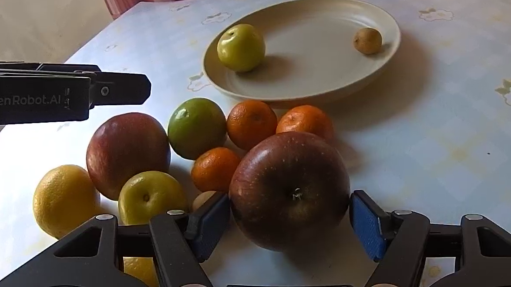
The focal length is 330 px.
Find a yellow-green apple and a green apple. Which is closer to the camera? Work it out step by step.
Yellow-green apple: pixel (152, 195), depth ≈ 17.8 cm
Green apple: pixel (240, 46), depth ≈ 29.8 cm
Depths: 17.8 < 29.8
Closer: yellow-green apple
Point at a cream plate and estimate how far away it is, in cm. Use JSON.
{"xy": [317, 81], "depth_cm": 28.8}
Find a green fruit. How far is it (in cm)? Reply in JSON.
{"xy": [196, 128], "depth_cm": 22.4}
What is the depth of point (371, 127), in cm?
24.1
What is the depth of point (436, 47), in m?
0.303
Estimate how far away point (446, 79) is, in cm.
26.4
